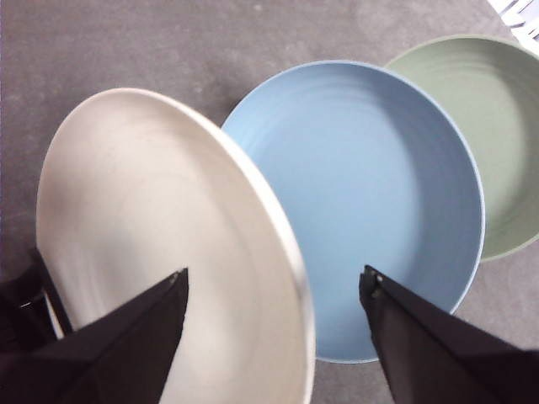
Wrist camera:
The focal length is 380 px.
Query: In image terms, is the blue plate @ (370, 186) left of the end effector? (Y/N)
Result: N
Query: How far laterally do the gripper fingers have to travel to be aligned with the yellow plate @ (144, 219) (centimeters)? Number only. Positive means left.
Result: 7.3
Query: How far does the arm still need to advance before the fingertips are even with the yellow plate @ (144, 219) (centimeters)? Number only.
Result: 8.1
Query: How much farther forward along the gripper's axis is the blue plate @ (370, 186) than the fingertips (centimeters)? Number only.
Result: 13.1
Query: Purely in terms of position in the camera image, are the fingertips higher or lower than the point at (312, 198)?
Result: lower
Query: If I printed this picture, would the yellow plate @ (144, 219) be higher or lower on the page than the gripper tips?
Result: higher
